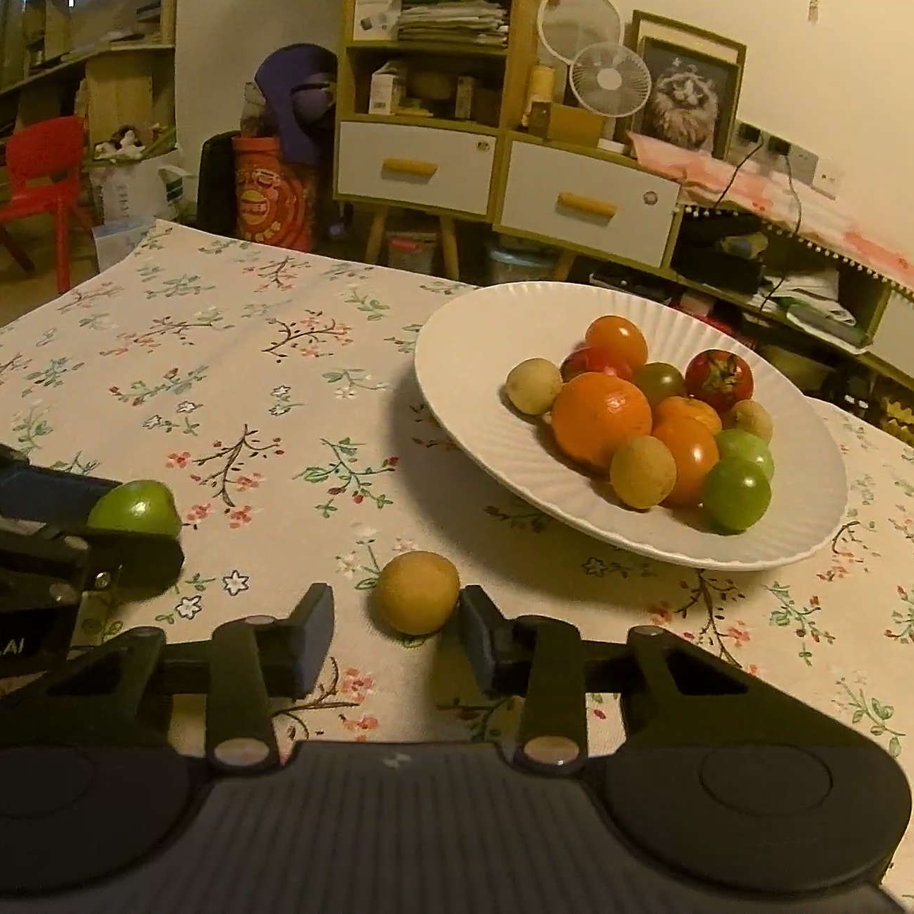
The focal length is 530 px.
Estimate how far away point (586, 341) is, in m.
0.260
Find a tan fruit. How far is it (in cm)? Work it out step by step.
Location: (417, 592)
Opposite edges: (400, 635), (432, 552)
Apparent size = √((432 − 400)² + (635 − 552)²) = 89 px
Real size ≈ 2.8 cm
Depth = focal length × real size ÷ apparent size = 530 × 2.8 ÷ 89 = 16.7 cm
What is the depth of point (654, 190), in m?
0.858
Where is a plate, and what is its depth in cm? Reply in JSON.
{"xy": [470, 363], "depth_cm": 23.6}
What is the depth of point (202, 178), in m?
1.156
